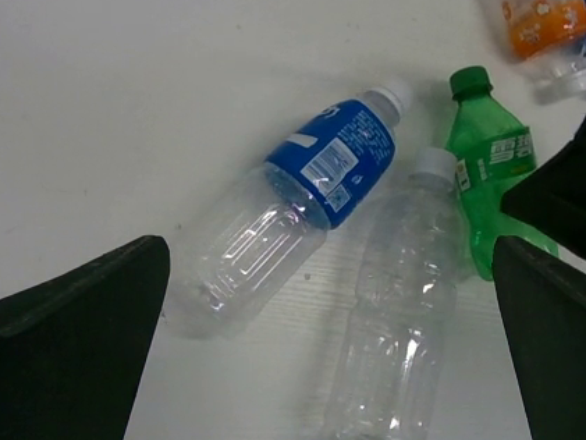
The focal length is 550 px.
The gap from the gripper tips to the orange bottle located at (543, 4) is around 0.361 m.
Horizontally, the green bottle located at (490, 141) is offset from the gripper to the right.
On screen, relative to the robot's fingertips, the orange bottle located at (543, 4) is higher.
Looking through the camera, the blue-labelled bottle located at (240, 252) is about 0.352 m away.
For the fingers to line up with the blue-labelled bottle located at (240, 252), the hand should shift 0.065 m left.
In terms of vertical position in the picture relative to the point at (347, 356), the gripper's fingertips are further up.
